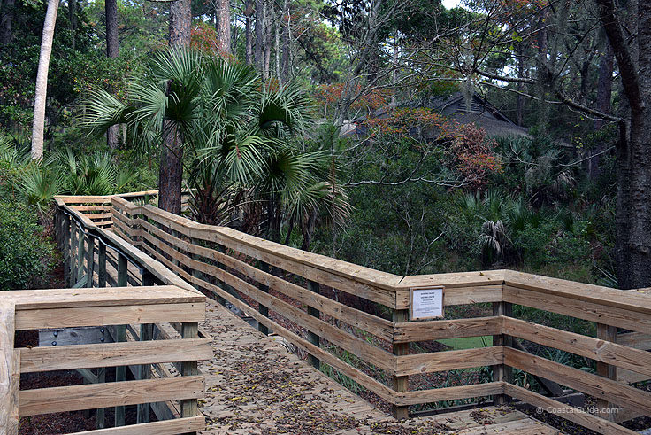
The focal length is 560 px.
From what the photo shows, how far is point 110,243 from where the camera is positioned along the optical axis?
5102 mm

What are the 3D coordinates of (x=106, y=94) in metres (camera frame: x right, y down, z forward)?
(-3.92, -2.20, 10.11)

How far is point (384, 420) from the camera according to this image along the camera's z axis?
4.05 metres

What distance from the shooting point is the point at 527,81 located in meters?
8.05

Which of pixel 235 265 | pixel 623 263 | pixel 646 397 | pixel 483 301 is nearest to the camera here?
pixel 646 397

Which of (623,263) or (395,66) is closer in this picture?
(623,263)

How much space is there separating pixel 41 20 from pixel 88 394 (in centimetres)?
2127

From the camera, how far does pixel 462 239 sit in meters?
13.5

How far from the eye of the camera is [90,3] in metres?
36.1

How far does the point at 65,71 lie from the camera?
18.9 m

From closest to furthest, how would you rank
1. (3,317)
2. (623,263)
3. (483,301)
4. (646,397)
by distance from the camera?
(3,317)
(646,397)
(483,301)
(623,263)

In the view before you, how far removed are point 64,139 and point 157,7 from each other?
78.4 feet

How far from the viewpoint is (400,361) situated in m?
3.95

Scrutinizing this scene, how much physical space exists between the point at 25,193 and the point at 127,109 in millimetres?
4645

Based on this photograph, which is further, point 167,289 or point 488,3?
point 488,3

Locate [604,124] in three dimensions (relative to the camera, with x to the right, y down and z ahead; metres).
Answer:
(8.24, -2.74, 16.64)

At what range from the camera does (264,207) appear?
1036 centimetres

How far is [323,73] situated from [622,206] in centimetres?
2441

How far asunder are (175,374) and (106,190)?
11.5 meters

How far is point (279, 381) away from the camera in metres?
4.88

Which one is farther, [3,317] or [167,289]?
[167,289]

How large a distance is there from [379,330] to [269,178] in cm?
578

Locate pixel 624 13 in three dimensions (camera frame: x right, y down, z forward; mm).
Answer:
(5837, -3966, 10992)
